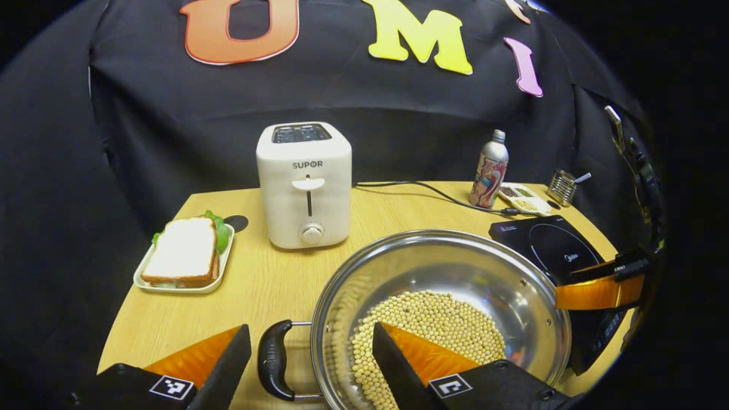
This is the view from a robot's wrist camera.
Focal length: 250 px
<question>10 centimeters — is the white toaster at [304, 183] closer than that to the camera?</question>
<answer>No</answer>
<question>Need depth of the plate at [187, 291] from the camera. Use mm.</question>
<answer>205</answer>
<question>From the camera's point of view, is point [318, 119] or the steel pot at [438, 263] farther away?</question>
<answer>point [318, 119]</answer>
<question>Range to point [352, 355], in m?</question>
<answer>0.185</answer>
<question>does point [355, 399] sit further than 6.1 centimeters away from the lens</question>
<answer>Yes</answer>
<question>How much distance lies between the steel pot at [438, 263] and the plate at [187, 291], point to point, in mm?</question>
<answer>298</answer>
